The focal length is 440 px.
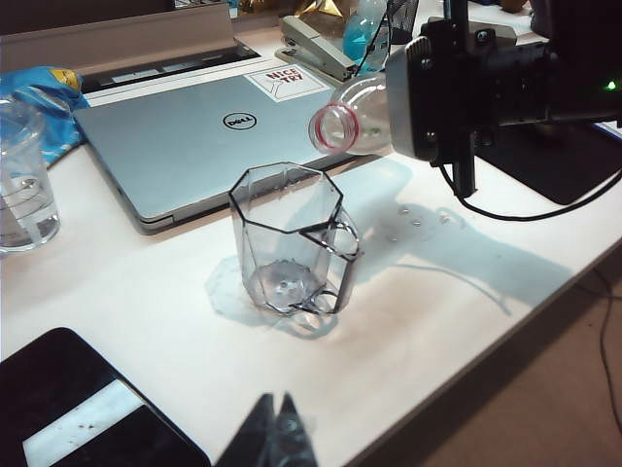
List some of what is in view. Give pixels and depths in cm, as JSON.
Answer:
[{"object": "mug", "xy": [292, 239], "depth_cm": 29.3}]

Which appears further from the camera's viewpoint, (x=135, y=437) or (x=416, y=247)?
(x=416, y=247)

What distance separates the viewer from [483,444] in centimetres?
108.9

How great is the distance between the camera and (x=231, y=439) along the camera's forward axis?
290mm

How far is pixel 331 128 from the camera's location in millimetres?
312

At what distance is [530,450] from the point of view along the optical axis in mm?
1086

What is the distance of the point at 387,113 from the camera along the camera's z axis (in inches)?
12.49

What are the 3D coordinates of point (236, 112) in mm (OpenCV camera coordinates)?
(-103, -153, 551)

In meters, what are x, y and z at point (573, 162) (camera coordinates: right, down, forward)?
(0.322, -0.091, 0.561)

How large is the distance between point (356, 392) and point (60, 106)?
0.468m

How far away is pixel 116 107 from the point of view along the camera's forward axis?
537 millimetres

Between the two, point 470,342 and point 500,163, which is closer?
point 470,342

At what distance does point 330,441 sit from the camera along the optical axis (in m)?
0.293

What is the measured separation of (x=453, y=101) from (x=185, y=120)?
0.340 m

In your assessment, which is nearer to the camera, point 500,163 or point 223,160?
point 223,160

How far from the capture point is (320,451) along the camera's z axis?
0.288m

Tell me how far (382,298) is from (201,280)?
158mm

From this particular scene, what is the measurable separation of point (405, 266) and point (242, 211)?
6.71 inches
